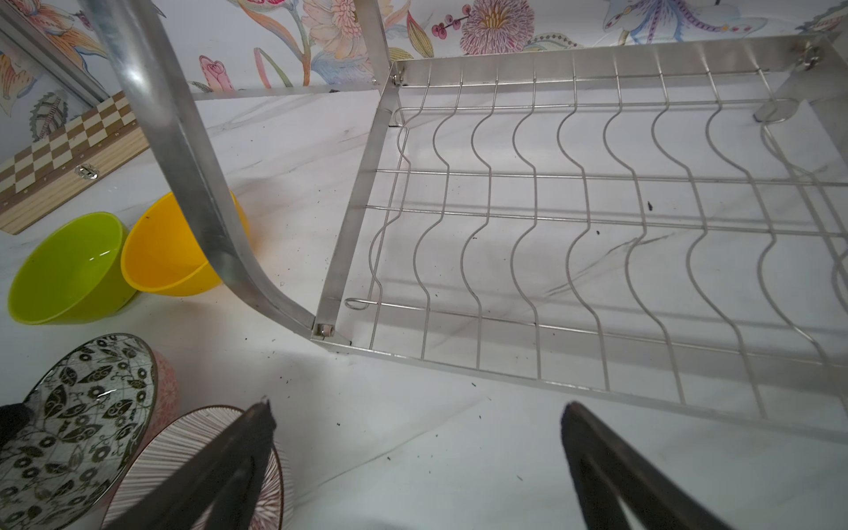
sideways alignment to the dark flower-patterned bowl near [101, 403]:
265 millimetres left
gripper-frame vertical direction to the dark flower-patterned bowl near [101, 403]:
down
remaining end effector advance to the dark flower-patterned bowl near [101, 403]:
113 millimetres
